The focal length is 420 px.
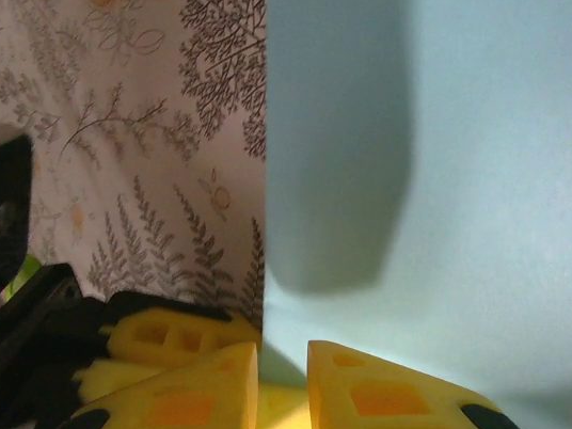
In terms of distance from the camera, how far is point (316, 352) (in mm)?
84

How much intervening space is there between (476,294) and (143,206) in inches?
5.41

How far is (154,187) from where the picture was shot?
0.565 ft

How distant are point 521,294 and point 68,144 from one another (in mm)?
218

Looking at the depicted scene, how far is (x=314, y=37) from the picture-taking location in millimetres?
107

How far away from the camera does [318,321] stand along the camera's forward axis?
0.415 ft

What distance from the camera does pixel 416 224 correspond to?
0.331ft

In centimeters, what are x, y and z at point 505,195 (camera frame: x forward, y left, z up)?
(8.6, -4.5, 0.4)

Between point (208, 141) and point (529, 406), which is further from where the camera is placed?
point (208, 141)

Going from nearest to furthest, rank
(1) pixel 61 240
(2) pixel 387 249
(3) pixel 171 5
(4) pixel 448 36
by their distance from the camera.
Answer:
(4) pixel 448 36 < (2) pixel 387 249 < (3) pixel 171 5 < (1) pixel 61 240

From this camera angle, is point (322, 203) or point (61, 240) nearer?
point (322, 203)

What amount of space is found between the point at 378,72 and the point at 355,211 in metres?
0.036

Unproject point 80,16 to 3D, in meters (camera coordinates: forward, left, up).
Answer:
(0.186, 0.095, 0.091)

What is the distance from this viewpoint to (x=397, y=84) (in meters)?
0.097

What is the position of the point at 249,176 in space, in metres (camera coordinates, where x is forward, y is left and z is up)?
(0.134, 0.012, 0.012)

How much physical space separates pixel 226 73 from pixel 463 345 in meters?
0.102

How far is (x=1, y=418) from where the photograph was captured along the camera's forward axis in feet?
0.321

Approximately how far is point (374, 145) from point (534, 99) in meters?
0.036

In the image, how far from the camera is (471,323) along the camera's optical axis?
0.096 metres

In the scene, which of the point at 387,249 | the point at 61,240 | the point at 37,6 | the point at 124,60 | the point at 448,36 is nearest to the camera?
the point at 448,36

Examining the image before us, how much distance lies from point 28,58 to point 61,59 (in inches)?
1.80

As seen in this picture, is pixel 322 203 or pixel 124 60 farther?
pixel 124 60

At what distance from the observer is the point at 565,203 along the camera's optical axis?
7.9 cm
